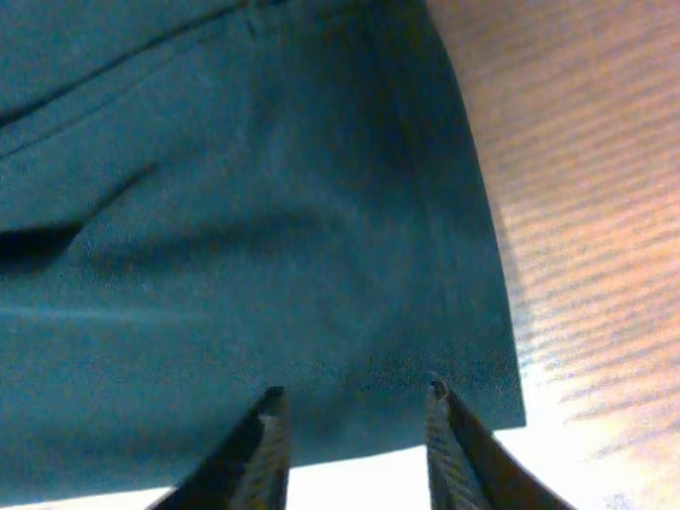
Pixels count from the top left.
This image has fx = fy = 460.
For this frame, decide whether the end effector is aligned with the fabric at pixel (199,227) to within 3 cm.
No
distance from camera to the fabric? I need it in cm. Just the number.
15.5
